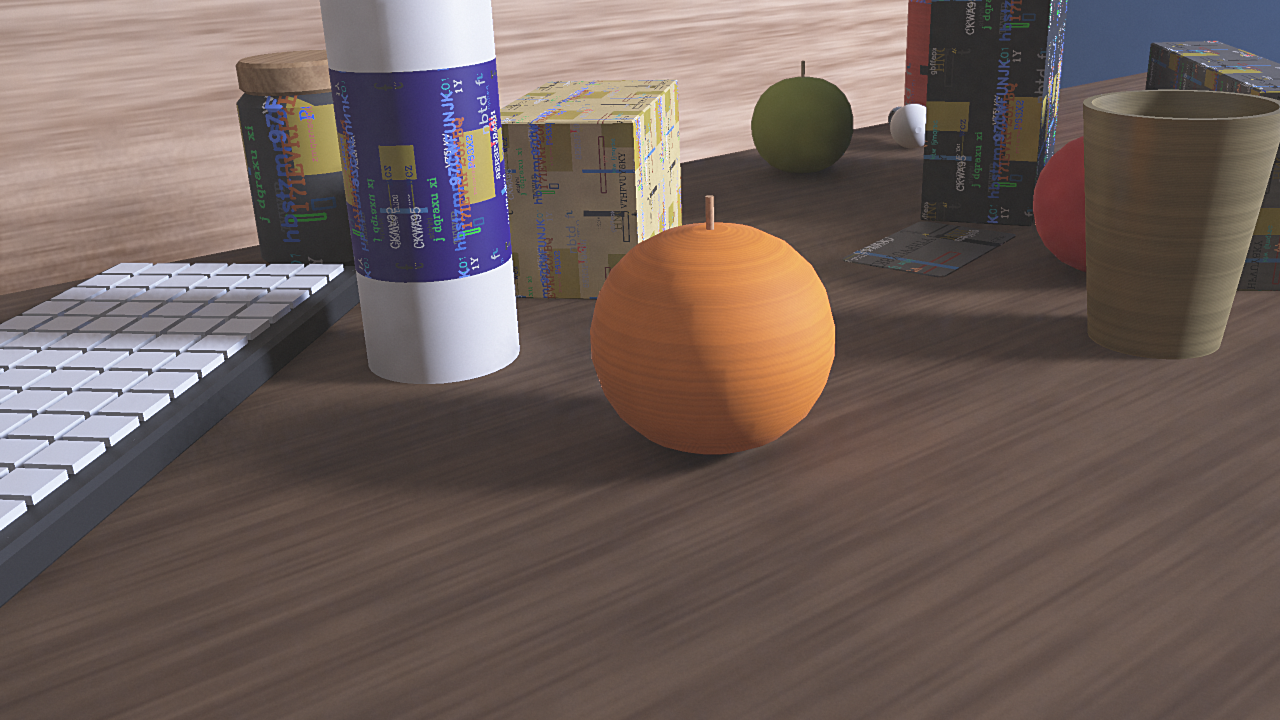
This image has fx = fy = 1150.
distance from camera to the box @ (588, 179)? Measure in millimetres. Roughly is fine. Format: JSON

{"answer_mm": 500}

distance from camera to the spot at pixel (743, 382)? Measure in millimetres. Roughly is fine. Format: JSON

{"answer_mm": 331}

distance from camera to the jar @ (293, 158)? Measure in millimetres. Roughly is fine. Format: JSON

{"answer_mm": 549}

